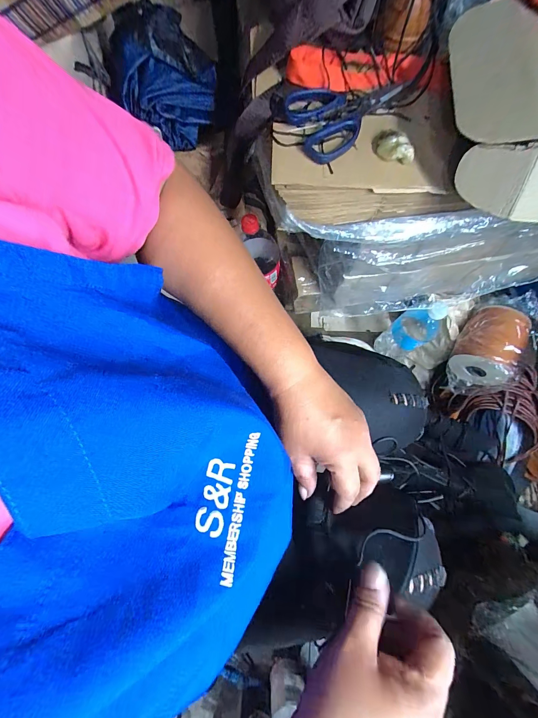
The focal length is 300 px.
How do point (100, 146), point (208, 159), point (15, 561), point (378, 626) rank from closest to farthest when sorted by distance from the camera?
point (15, 561)
point (100, 146)
point (378, 626)
point (208, 159)

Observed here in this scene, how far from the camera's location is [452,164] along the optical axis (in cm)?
35.0

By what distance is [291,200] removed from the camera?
364 millimetres

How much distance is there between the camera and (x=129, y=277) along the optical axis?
18.2cm

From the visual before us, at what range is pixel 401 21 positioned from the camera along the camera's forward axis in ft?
1.133

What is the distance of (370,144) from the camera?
1.178 feet

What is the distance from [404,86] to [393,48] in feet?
0.137

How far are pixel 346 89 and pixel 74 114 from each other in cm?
34.1

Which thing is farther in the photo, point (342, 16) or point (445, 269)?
point (445, 269)

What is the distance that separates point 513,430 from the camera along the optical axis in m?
0.663

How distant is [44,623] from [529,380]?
2.685 feet

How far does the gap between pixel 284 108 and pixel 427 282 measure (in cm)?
35.6

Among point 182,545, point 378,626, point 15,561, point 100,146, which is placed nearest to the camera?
point 15,561

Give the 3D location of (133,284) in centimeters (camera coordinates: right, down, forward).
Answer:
(-8.4, -4.6, 18.7)

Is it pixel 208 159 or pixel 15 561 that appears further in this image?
pixel 208 159

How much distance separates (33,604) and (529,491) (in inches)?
36.77

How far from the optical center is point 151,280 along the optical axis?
0.668 ft

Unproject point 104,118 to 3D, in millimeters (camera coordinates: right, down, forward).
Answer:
(-103, -150, 188)

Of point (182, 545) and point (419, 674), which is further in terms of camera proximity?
point (419, 674)

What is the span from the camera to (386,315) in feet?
2.586

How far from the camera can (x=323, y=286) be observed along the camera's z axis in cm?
57.1

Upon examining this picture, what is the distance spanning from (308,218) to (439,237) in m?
0.172

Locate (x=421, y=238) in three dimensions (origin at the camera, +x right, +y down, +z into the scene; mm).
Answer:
(196, -155, 386)
